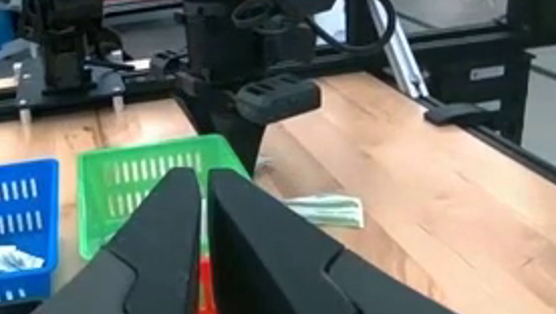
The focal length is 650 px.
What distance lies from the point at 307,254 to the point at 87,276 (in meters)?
0.03

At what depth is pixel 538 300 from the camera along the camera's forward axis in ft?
1.35

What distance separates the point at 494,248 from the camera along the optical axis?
461 millimetres

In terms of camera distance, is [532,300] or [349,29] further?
[349,29]

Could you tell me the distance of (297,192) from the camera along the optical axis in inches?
20.94

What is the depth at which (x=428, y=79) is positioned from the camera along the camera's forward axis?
0.81m

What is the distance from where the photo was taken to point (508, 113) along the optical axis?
0.86 metres

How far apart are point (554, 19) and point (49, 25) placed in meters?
0.59

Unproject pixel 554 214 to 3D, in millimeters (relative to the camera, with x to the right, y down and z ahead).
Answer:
(187, 37, 502)

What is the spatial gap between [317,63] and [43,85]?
0.33 metres

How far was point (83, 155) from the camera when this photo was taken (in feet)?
1.53

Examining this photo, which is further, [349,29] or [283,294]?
[349,29]

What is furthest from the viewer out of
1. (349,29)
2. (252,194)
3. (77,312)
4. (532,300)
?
(349,29)

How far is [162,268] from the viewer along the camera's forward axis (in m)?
0.07

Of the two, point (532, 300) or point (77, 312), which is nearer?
point (77, 312)

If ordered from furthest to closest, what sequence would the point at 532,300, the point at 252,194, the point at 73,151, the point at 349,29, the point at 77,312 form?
the point at 349,29, the point at 73,151, the point at 532,300, the point at 252,194, the point at 77,312

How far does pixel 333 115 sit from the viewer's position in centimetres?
67.9

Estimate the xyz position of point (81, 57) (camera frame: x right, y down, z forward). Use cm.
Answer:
(-21.8, -11.0, 69.8)

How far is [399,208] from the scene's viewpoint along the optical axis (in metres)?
0.51

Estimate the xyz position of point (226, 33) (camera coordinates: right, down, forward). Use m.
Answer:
(-0.039, -0.092, 0.482)

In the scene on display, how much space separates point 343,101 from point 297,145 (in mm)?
125

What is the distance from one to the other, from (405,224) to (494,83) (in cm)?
41.2

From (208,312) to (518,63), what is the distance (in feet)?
1.98
